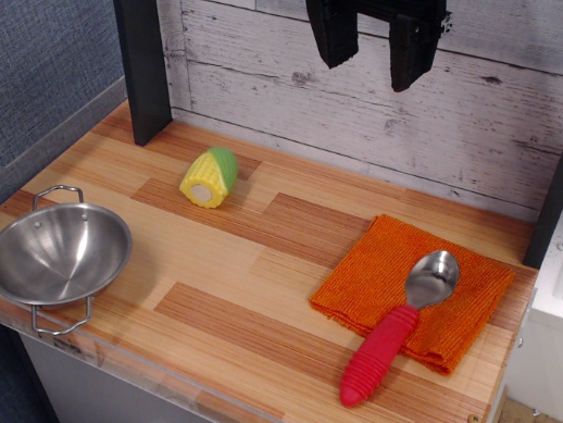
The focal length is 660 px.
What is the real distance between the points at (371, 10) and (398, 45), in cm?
2.9
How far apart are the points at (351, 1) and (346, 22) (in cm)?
3.0
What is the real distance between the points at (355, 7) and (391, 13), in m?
0.026
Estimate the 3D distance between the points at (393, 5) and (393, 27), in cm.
1.6
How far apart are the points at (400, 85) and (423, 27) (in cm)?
3.8
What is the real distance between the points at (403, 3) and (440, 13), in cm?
2.6
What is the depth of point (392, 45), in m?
0.368
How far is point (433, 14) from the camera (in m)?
0.350
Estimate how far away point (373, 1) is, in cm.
37.3
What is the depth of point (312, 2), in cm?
39.2
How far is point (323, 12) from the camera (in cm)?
39.3
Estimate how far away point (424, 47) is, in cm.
38.4
